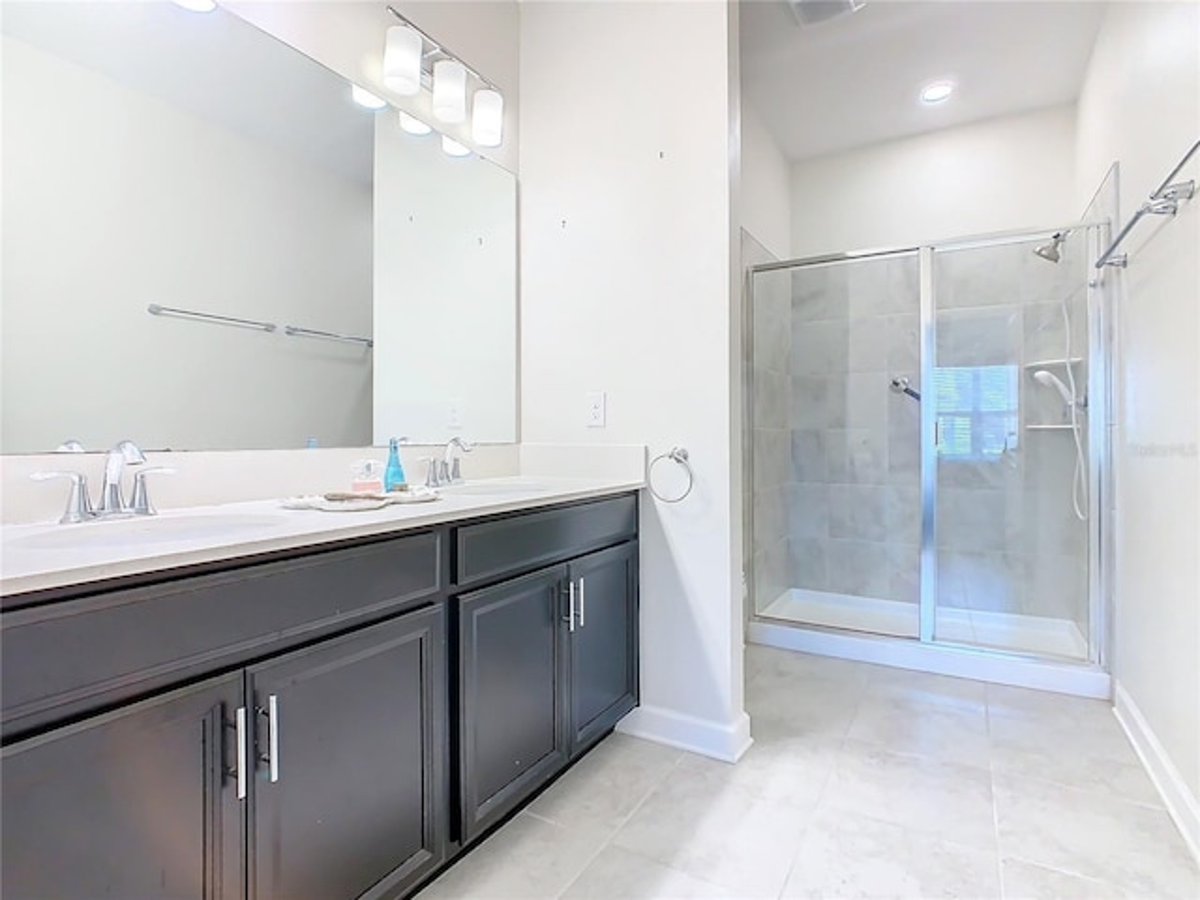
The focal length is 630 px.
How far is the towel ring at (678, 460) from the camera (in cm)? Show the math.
Edges: (673, 447), (673, 504)
Physical size ≈ 18.6 cm
Size in pixels = 504 − 447 = 57 px
Depth = focal length × physical size ÷ size in pixels = 630 × 18.6 ÷ 57 = 205.6 cm
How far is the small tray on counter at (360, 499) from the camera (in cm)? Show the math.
Edges: (282, 505), (440, 497)
Physical size ≈ 37.0 cm
Size in pixels = √((440 − 282)² + (505 − 497)²) = 158 px
Depth = focal length × physical size ÷ size in pixels = 630 × 37.0 ÷ 158 = 147.5 cm
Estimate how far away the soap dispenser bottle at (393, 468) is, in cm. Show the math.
Edges: (390, 438), (399, 490)
Physical size ≈ 15.1 cm
Size in pixels = √((399 − 390)² + (490 − 438)²) = 53 px
Depth = focal length × physical size ÷ size in pixels = 630 × 15.1 ÷ 53 = 179.5 cm
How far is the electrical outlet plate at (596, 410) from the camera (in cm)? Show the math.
Edges: (596, 391), (596, 428)
Physical size ≈ 13.0 cm
Size in pixels = 428 − 391 = 37 px
Depth = focal length × physical size ÷ size in pixels = 630 × 13.0 ÷ 37 = 221.4 cm
